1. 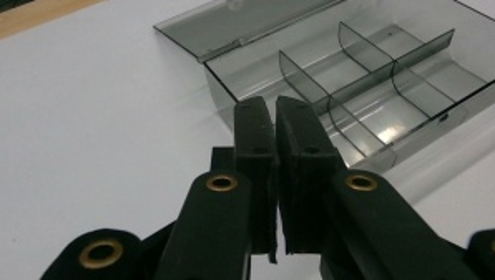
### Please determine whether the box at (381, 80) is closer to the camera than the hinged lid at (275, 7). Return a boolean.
True

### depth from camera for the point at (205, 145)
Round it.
26cm

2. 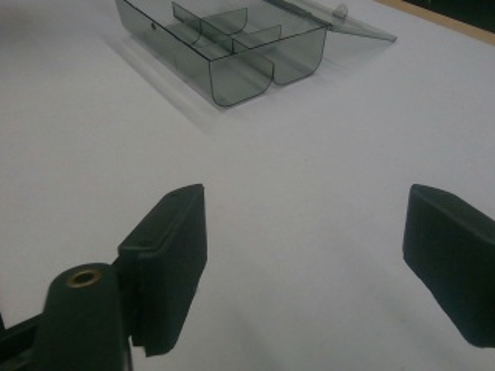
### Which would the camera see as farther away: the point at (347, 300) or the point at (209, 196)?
The point at (209, 196)

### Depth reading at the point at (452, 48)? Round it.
37cm

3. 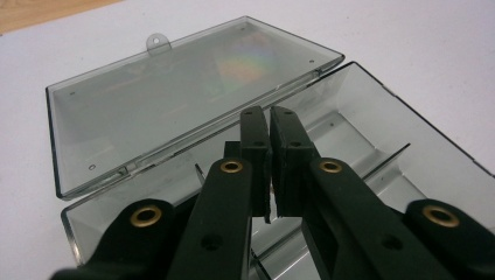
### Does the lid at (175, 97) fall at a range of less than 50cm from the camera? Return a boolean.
True

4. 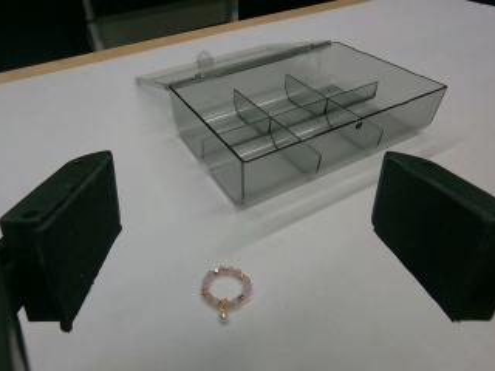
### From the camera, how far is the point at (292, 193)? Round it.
25cm

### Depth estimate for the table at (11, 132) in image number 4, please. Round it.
31cm

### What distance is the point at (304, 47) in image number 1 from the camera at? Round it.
29cm

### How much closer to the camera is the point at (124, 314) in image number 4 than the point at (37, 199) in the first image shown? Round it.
7cm

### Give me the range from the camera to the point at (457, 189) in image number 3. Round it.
15cm

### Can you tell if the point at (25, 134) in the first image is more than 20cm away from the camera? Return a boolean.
True

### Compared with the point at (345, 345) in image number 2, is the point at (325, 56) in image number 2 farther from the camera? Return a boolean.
True

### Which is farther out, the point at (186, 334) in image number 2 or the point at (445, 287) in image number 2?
The point at (186, 334) in image number 2

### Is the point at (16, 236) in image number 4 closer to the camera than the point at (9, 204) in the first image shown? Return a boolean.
True

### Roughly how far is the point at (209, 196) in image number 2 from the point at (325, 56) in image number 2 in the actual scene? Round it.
23cm

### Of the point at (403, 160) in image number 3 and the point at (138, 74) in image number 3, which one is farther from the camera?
The point at (138, 74) in image number 3

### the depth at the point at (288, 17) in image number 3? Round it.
27cm

